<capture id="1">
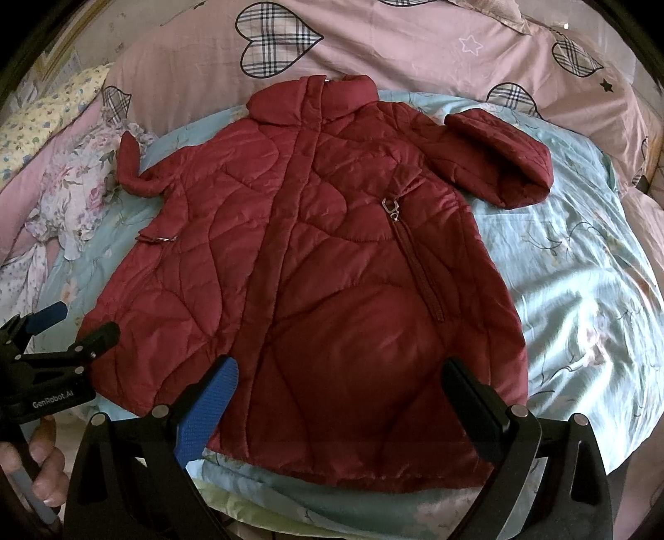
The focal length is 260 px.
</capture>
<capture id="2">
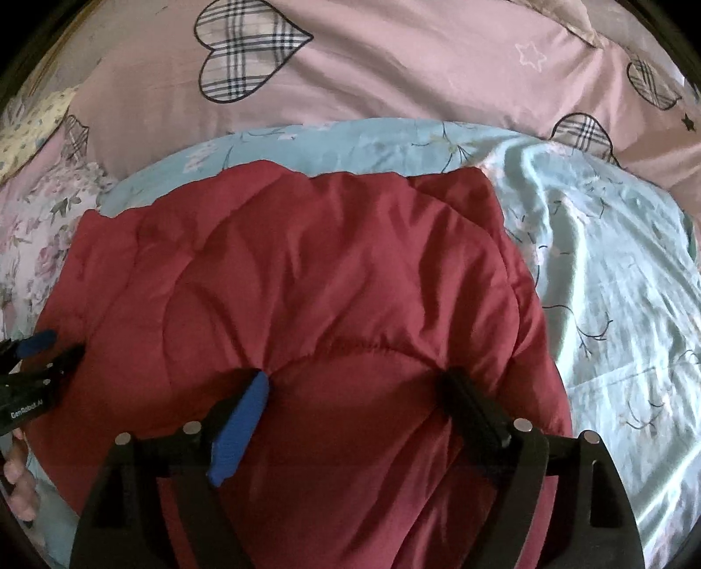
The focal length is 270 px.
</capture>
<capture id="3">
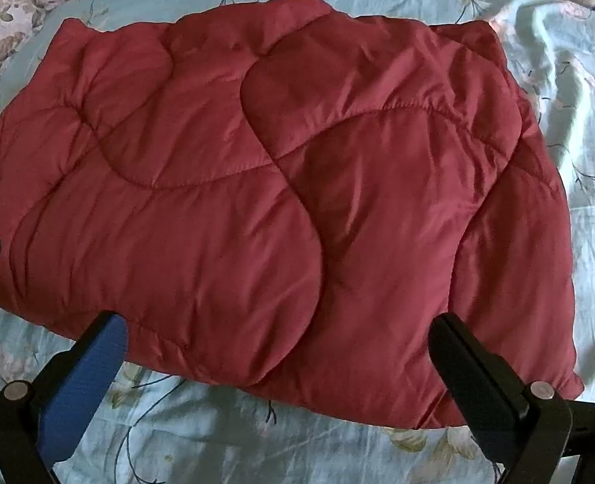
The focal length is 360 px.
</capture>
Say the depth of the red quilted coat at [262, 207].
17.6 cm.
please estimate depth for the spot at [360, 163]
18.0 cm.
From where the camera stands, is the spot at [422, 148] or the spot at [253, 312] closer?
The spot at [253, 312].
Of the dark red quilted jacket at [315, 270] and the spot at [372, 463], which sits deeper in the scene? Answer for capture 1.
The dark red quilted jacket at [315, 270].
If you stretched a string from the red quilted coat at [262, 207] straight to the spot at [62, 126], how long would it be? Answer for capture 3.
18.9 cm.
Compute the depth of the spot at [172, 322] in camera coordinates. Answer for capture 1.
24.7 cm.
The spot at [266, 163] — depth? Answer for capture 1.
37.7 cm.
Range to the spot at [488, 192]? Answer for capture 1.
29.2 cm.
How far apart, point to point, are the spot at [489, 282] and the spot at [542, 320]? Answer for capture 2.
3.5 cm.
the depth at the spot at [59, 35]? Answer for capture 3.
27.4 cm.
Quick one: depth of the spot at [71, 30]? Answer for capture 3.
28.0 cm.
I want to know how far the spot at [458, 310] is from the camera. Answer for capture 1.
19.5 cm.
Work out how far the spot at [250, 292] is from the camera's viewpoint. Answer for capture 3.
16.0 cm.
